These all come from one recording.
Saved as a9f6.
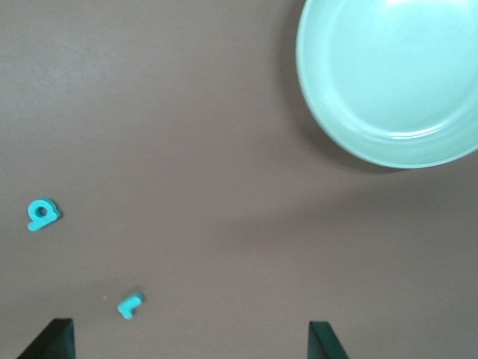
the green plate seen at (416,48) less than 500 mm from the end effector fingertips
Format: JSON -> {"answer": true}
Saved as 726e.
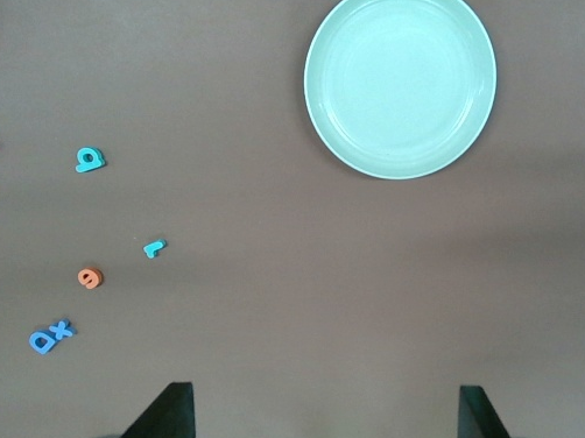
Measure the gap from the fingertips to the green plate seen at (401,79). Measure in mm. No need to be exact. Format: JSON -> {"answer_mm": 392}
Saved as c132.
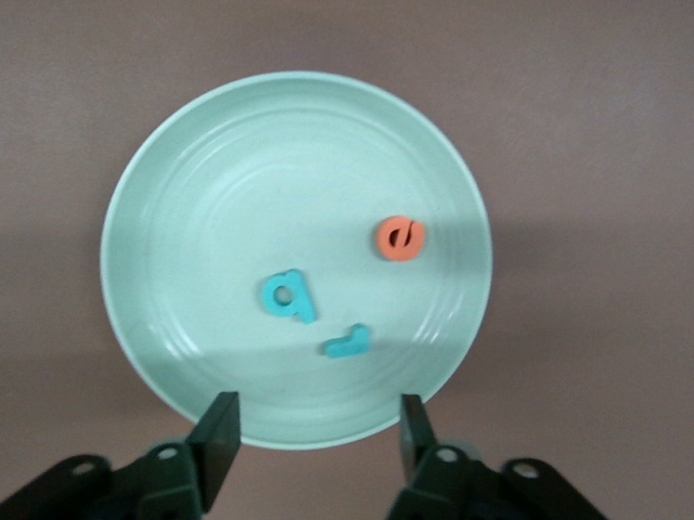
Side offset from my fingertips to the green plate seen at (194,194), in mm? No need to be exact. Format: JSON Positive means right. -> {"right_mm": -69}
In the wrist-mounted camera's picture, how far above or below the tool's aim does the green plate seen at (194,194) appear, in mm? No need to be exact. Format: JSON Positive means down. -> {"down_mm": -88}
